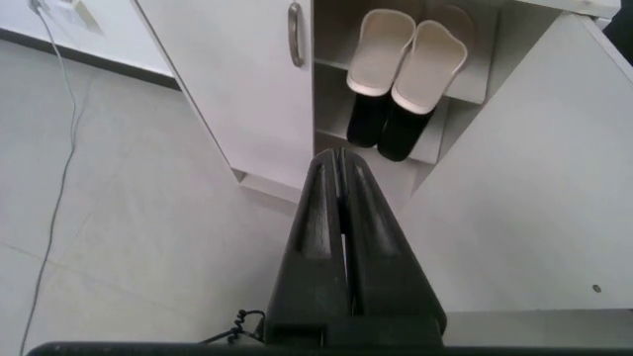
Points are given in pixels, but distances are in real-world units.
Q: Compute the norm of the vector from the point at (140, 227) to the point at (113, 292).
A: 22.5cm.
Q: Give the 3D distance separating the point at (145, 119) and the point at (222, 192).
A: 45.3cm.
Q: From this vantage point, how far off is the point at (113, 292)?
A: 107.5cm.
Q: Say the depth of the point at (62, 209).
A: 118.0cm.
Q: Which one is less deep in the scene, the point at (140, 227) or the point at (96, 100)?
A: The point at (140, 227).
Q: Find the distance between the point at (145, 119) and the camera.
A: 127.2cm.
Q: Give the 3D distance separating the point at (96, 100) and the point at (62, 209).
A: 45.2cm.
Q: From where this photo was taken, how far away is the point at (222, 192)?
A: 115.6cm.
